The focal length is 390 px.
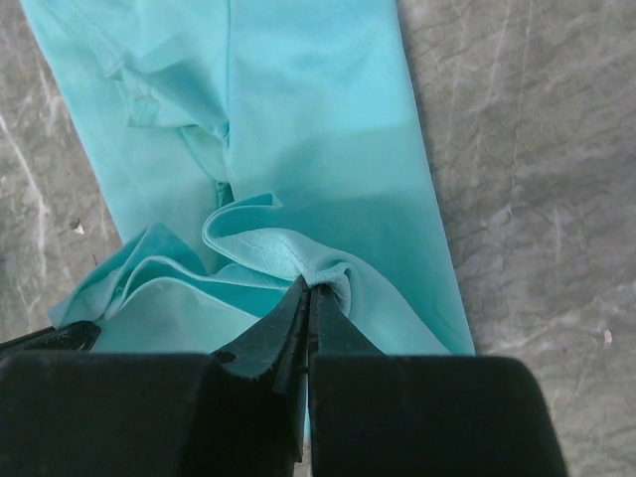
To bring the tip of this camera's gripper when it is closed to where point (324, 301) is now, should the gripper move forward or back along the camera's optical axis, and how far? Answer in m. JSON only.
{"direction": "back", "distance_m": 0.036}

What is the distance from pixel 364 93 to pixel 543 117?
0.288 feet

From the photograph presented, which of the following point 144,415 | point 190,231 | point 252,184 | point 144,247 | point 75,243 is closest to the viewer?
point 144,415

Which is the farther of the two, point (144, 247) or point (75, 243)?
point (75, 243)

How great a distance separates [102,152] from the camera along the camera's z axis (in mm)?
271

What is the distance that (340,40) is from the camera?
19.8 cm

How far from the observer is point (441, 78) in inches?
7.72

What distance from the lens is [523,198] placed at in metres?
0.198

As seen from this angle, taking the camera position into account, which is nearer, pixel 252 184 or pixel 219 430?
pixel 219 430

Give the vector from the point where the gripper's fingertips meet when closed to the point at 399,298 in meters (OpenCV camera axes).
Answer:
(0.039, 0.010, 0.028)

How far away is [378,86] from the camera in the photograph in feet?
0.657

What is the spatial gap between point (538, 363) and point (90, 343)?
0.253m

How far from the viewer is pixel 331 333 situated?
0.089 meters

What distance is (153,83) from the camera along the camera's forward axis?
0.682 ft

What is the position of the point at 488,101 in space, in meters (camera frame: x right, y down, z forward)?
(0.080, -0.067, 0.192)

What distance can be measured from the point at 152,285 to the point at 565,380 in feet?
0.751

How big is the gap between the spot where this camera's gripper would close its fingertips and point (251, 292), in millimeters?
34

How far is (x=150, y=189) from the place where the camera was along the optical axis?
267 millimetres

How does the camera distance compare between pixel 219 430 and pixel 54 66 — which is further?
pixel 54 66

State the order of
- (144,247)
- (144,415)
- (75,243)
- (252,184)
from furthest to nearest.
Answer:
(75,243) > (252,184) > (144,247) > (144,415)

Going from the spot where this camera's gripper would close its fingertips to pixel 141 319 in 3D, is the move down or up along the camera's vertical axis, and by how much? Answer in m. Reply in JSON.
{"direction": "down", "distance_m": 0.028}

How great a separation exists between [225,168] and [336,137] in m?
0.069

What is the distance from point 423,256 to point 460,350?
5.8cm

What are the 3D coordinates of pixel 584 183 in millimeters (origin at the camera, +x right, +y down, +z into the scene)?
(125, -26, 187)

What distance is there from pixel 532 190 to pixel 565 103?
4.2 centimetres

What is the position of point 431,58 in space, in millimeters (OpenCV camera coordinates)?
(53, -90, 195)

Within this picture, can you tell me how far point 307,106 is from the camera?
212mm
